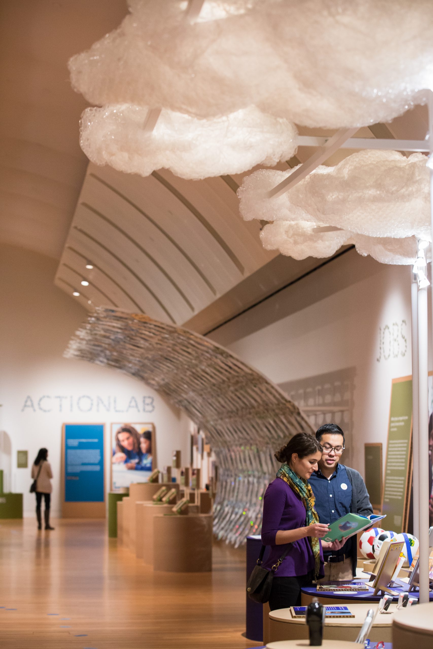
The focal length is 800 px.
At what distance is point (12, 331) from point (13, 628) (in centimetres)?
1666

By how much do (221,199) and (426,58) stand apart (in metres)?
8.26

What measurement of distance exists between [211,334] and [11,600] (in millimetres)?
10950

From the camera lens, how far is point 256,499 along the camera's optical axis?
45.6 ft

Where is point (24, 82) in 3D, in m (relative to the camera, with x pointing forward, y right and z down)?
(10.80, -2.58, -3.25)

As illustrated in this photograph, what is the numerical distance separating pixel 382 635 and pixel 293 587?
0.79 meters

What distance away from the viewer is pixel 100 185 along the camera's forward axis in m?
13.2

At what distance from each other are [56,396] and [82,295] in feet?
10.1

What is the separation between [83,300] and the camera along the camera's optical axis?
2328 cm

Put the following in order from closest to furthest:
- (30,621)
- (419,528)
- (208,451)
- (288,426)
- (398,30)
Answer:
(398,30) → (419,528) → (30,621) → (288,426) → (208,451)

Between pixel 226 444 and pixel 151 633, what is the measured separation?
9001 millimetres

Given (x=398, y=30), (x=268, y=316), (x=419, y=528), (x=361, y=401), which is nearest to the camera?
(x=398, y=30)

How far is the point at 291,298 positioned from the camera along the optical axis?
40.3 ft

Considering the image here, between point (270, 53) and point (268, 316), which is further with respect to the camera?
point (268, 316)

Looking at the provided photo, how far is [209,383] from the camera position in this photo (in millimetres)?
14227

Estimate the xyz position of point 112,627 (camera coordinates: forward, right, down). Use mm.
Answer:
(7160, -927, 2701)

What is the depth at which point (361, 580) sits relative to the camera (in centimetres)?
462

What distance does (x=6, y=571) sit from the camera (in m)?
10.7

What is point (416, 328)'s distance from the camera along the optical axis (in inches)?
148

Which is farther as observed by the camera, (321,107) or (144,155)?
(144,155)

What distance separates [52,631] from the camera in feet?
22.9

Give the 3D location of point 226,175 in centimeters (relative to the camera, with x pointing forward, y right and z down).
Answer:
(1029, 13, -191)

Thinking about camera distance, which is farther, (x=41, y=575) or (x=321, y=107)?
(x=41, y=575)
